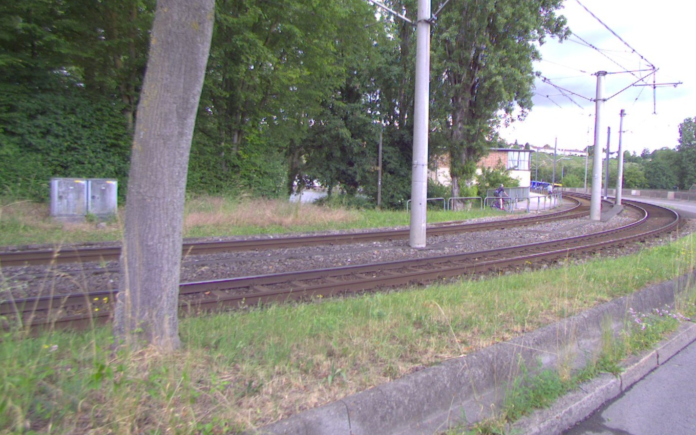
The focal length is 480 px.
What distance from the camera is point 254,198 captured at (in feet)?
63.4

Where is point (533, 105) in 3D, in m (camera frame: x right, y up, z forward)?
(11.36, 6.56, 28.68)

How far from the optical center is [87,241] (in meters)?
11.3

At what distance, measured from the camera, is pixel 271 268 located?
8808 millimetres

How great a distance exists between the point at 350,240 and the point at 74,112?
950 cm

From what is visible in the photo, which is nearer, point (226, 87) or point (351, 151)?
point (226, 87)

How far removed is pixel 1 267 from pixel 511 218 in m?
18.4

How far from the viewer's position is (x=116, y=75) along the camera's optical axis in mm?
15830

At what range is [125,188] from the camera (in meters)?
16.6

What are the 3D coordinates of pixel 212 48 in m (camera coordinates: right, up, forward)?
(-0.84, 1.02, 3.07)

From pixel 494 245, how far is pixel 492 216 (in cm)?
972

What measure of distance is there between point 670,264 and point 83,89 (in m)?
16.4

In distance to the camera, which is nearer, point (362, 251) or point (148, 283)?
point (148, 283)

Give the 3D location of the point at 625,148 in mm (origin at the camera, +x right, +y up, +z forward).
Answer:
(20223, 4828, 33817)

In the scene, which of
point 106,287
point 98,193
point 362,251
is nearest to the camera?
point 106,287

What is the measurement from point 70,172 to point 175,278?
984cm

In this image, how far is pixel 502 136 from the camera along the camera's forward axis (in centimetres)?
2644

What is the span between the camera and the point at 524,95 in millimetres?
27411

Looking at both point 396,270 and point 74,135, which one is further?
point 74,135

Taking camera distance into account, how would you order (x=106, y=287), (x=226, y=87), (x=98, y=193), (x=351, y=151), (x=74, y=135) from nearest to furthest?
1. (x=106, y=287)
2. (x=98, y=193)
3. (x=74, y=135)
4. (x=226, y=87)
5. (x=351, y=151)

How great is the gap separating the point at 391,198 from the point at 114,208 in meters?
17.6

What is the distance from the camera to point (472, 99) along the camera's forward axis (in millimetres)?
28288

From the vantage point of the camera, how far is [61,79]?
4306 cm
